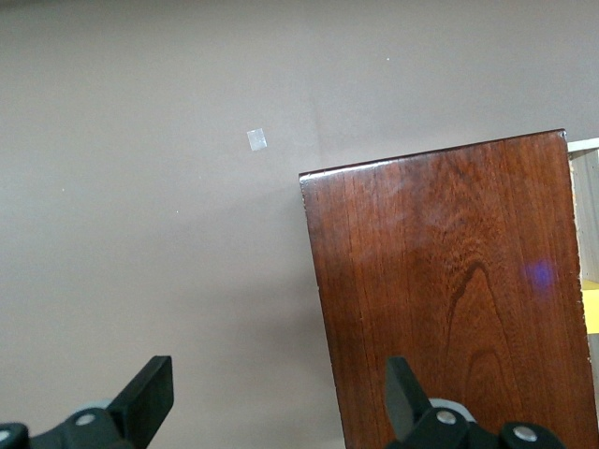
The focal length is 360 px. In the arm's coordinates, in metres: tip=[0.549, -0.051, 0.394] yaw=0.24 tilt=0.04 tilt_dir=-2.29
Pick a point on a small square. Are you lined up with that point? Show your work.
Small square: at (256, 137)
Spot straight below the gripper: (304, 240)
Gap right in the picture ≈ -0.070 m
Gap up in the picture ≈ 0.156 m
Picture right, in the arm's axes = (cos(yaw), sin(yaw)) = (cos(0.24), sin(0.24)) = (0.971, 0.238)
Picture up, in the arm's axes = (-sin(yaw), cos(yaw)) = (-0.238, 0.971)
Move = gap right × picture right + gap up × picture up = -0.070 × (0.971, 0.238) + 0.156 × (-0.238, 0.971) = (-0.105, 0.135) m
Target = tip + move = (0.549, -0.051) + (-0.105, 0.135) = (0.444, 0.084) m
Distance to move = √((-0.105)² + 0.135²) = 0.171 m
Lined up (within 0.02 m)? 0.171 ≥ 0.02, so no
